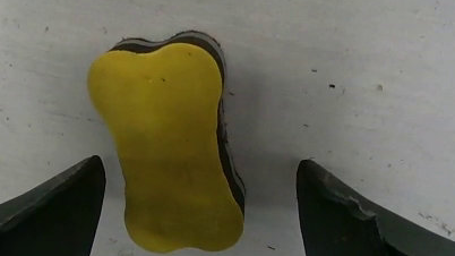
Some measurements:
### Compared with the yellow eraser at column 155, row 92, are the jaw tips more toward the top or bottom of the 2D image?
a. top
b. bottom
b

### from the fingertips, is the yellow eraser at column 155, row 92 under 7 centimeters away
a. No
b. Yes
b

